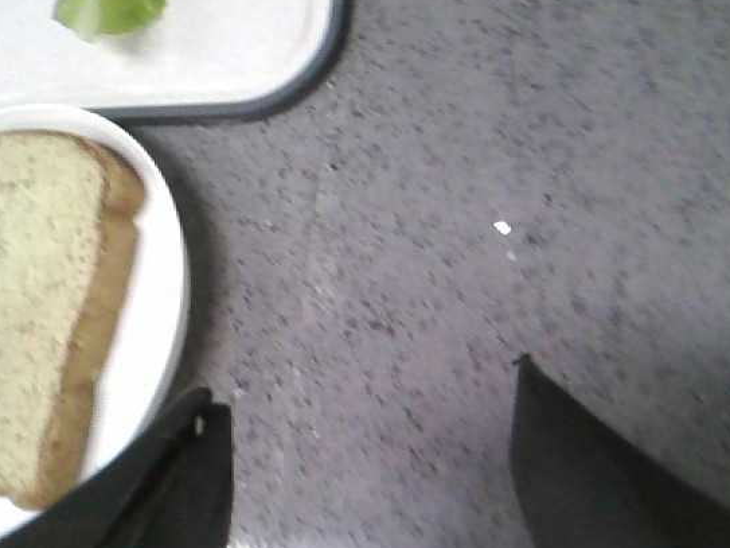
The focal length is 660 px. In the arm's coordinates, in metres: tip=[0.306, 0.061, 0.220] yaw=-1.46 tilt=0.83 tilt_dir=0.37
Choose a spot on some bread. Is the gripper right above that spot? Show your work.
Bread: pixel (34, 237)
Spot straight below the gripper: (466, 488)
Gap right in the image ≈ -0.156 m
Gap up in the image ≈ 0.097 m
Image right, in the arm's axes = (cos(yaw), sin(yaw)) = (cos(-1.46), sin(-1.46)) = (0.111, -0.994)
Image up, in the arm's axes = (-sin(yaw), cos(yaw)) = (0.994, 0.111)
Move = gap right × image right + gap up × image up = -0.156 × (0.111, -0.994) + 0.097 × (0.994, 0.111) = (0.079, 0.166) m
Target = tip + move = (0.306, 0.061) + (0.079, 0.166) = (0.385, 0.227) m
Distance to move = √(0.079² + 0.166²) = 0.184 m
Lined up (within 0.02 m)? 0.184 ≥ 0.02, so no
